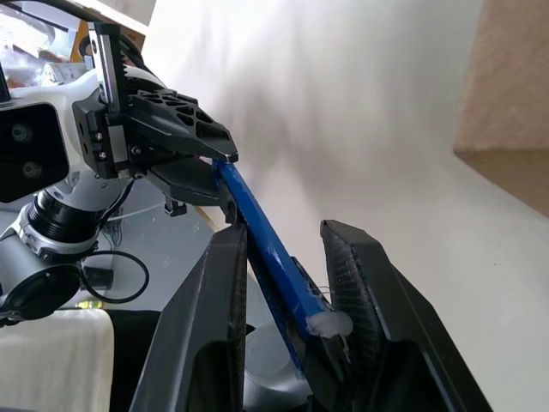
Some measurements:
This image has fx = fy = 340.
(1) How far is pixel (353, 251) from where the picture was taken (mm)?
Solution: 74 millimetres.
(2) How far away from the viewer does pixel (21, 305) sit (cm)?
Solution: 27.8 centimetres.
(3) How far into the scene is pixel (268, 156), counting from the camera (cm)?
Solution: 20.6 centimetres.
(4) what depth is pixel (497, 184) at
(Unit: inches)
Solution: 3.9 inches.
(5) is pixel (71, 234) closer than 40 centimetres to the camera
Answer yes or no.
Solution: Yes.
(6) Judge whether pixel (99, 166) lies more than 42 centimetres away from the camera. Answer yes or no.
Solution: No.
